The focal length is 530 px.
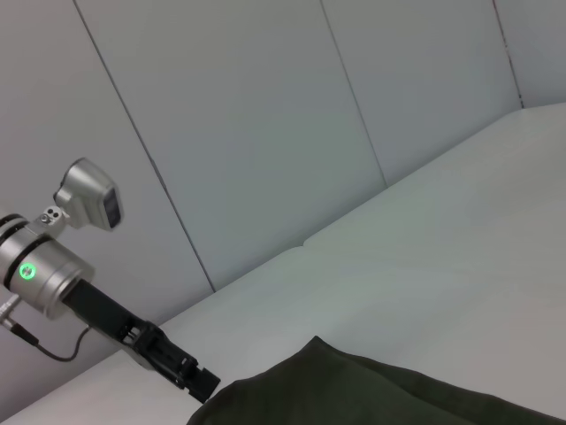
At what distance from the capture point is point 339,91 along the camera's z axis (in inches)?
37.76

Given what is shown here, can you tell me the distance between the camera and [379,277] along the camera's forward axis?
65.7 centimetres

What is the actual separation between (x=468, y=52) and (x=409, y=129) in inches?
8.36

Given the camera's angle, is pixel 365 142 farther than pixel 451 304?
Yes

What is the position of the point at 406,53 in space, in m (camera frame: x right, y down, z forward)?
(0.223, -0.304, 1.019)

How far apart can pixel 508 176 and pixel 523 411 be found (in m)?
0.503

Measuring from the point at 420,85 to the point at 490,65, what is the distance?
0.184 meters

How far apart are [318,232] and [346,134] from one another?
7.47 inches

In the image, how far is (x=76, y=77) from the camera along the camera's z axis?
761 millimetres

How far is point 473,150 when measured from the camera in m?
0.998

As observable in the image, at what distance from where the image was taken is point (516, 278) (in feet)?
1.721

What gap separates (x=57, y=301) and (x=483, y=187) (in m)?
0.609

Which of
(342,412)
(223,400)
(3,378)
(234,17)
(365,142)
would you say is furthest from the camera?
(365,142)

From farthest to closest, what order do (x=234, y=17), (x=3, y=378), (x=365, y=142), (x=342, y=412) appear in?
(x=365, y=142) → (x=234, y=17) → (x=3, y=378) → (x=342, y=412)

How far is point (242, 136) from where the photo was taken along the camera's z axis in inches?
34.61

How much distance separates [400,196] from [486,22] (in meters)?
0.447

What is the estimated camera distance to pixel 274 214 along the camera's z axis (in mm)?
913

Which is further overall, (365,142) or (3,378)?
(365,142)

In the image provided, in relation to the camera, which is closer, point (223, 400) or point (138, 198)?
point (223, 400)

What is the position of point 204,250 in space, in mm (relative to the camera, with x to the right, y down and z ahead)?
(-134, 57, 859)

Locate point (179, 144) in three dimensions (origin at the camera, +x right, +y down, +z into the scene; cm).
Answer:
(-16.8, -10.8, 83.2)

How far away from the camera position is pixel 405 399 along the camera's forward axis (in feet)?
1.382

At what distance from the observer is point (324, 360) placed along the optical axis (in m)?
0.500
